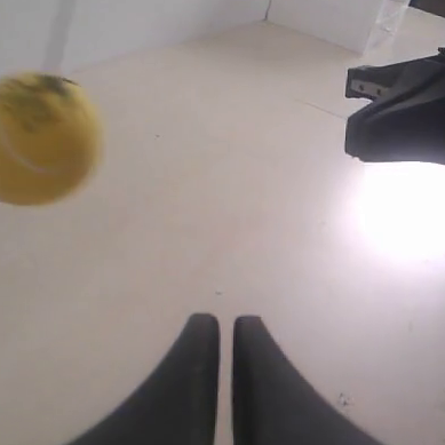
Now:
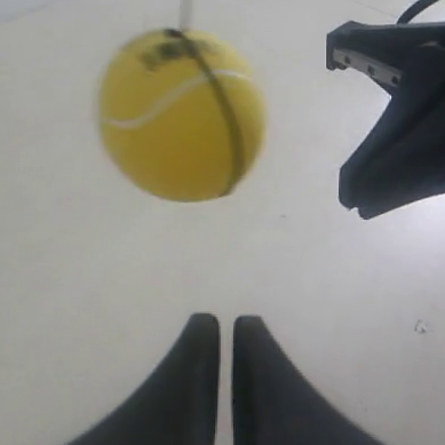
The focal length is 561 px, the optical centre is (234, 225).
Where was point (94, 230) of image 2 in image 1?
[29, 308]
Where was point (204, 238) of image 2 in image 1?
[139, 316]
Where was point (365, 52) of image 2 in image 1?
moved
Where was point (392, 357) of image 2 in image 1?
hidden
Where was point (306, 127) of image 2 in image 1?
[241, 210]
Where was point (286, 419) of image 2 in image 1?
on the gripper
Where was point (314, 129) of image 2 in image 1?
[249, 212]
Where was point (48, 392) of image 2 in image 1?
out of view
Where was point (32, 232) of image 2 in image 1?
out of view
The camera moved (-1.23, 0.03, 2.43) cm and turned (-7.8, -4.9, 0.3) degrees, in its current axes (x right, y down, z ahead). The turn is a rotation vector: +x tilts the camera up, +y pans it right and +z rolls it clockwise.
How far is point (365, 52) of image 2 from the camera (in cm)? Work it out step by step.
Match in image 1: it moved, so can't triangulate
Depth by eye ≈ 27.5 cm
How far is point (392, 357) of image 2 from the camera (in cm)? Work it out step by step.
Match in image 1: hidden, so can't triangulate
Depth by eye ≈ 34.6 cm
